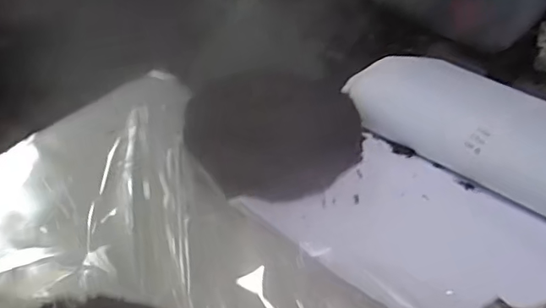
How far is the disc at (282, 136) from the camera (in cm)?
68.4
